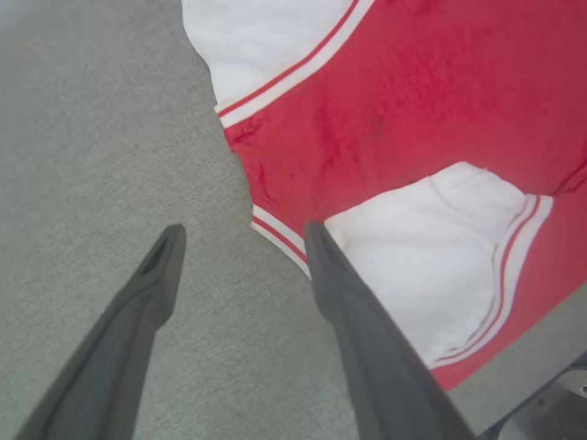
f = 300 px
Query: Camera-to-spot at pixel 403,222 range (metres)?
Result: Around 0.200 meters.
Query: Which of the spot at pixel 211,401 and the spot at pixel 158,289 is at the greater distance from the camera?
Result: The spot at pixel 211,401.
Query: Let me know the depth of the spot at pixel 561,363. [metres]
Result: Around 0.218 meters.
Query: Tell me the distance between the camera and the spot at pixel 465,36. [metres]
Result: Around 0.228 meters.
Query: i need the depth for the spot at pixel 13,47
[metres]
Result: Around 0.233 meters.
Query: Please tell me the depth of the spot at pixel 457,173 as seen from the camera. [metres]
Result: Around 0.209 meters.
